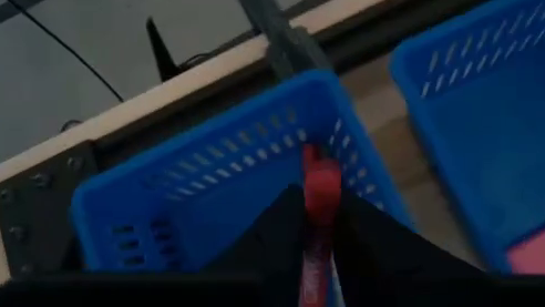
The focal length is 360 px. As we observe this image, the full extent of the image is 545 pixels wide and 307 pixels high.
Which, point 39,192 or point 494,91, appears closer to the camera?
point 494,91

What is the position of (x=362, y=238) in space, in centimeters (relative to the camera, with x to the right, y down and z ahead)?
(1.9, 1.8, 7.4)

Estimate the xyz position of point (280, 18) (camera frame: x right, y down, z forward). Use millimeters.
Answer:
(4, -59, 154)

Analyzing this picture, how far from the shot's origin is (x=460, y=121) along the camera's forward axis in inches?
6.54

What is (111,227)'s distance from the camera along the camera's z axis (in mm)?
150

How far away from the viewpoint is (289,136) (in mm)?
162

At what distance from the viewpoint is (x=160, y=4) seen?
3.952ft

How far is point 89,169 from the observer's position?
0.180 metres

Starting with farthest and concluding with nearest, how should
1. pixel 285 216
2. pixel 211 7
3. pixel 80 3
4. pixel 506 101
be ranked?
pixel 80 3 > pixel 211 7 > pixel 506 101 > pixel 285 216

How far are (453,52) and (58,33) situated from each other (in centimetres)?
145.5

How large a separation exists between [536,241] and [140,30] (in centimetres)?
127.7

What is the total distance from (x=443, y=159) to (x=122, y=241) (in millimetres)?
129

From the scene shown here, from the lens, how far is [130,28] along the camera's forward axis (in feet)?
3.991

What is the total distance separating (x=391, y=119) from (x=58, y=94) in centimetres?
133.7

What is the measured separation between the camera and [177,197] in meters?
0.180

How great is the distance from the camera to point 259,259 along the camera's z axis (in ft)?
0.205

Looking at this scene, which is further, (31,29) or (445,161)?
(31,29)
